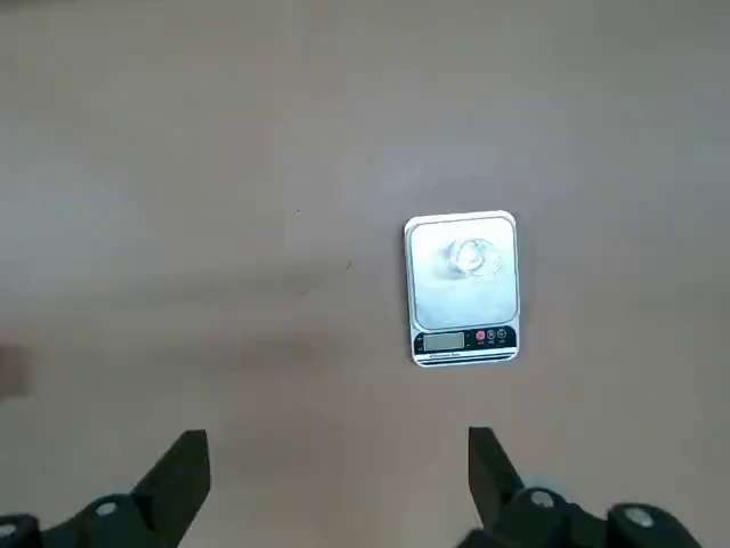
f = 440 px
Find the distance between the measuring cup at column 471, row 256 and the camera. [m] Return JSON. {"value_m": 0.568}
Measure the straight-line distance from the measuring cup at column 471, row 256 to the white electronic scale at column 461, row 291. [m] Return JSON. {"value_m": 0.048}
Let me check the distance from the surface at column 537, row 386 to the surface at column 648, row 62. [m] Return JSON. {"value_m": 0.460}
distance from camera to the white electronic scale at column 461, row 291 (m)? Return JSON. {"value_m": 0.578}
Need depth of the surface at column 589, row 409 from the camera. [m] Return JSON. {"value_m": 0.631}
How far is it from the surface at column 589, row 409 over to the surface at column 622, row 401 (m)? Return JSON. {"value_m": 0.049}
